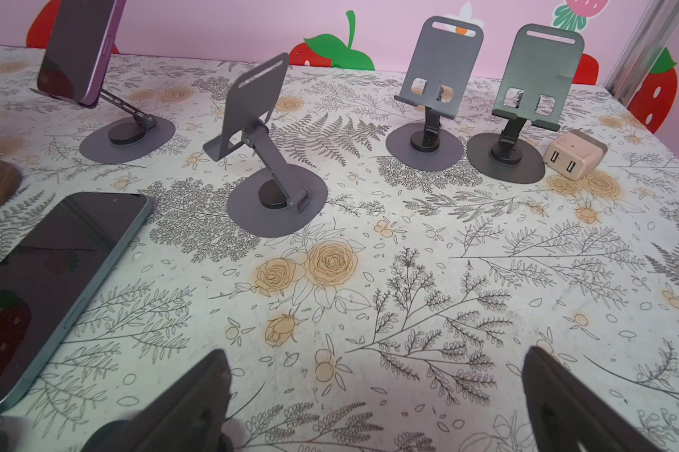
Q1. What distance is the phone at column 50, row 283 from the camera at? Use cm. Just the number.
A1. 19.7

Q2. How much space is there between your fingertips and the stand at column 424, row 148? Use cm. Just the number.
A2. 25.5

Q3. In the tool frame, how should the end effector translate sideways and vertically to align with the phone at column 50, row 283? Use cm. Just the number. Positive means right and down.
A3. (-21.2, 5.0)

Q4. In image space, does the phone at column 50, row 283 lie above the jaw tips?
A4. yes

